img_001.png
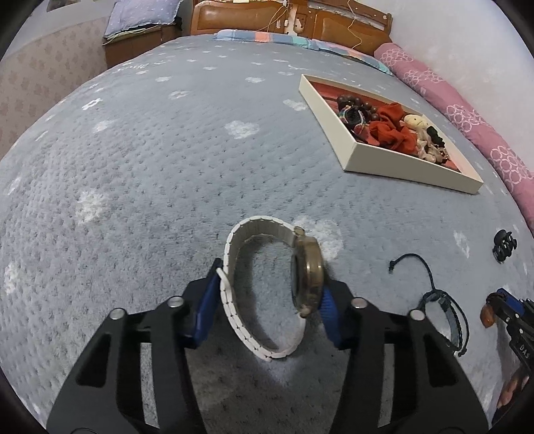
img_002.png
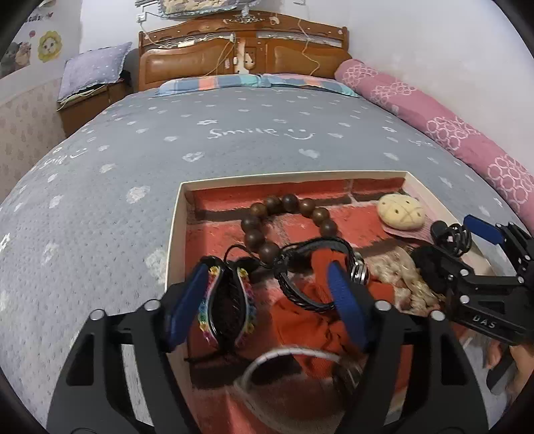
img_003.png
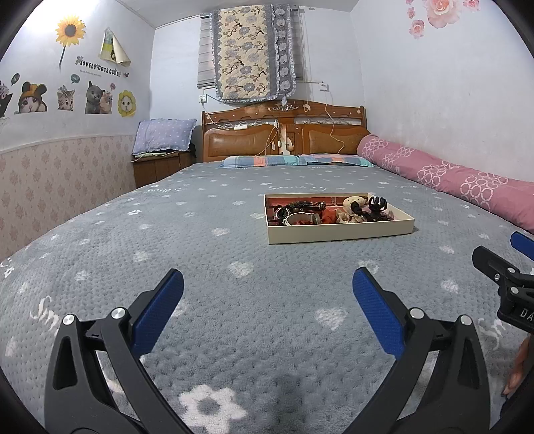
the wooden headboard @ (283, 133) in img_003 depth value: 196.0 centimeters
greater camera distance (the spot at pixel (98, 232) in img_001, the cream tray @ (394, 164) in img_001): the cream tray @ (394, 164) in img_001
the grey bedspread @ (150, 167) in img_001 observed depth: 16.3 centimeters
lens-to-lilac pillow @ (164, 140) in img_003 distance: 176.8 centimeters
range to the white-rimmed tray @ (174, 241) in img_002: 15.2 centimeters
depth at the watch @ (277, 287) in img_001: 11.8 centimeters
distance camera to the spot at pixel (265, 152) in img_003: 195.1 centimeters
